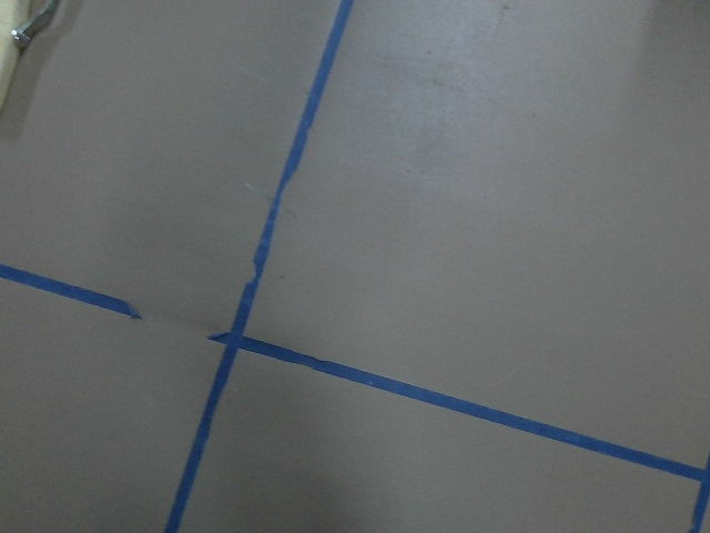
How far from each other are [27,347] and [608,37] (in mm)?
525

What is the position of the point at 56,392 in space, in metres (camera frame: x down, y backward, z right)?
(0.096, -0.386, -0.227)

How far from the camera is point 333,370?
0.401 metres

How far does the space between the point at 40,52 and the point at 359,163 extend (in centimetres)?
26.2

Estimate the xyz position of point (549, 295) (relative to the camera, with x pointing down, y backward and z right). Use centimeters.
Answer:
(2.5, -41.4, 15.6)

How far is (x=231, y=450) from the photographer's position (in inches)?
15.47

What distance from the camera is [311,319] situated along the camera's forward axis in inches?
15.79

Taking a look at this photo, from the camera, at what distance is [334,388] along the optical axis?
40.0 centimetres

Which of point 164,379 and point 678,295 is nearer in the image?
point 164,379

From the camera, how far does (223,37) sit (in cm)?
40.6

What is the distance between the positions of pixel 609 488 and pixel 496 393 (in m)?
0.120

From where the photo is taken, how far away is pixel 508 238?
1.357ft

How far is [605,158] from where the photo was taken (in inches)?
16.62

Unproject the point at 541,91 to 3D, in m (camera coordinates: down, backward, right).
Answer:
(-0.142, -0.421, 0.152)

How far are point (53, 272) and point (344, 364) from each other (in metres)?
0.233

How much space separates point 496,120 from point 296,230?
0.607 ft

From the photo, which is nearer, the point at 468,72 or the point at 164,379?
the point at 164,379

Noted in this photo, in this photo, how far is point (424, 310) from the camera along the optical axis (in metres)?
0.407

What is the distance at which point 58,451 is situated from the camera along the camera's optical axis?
0.385m

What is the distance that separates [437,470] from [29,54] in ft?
1.487

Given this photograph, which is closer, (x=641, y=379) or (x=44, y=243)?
(x=44, y=243)
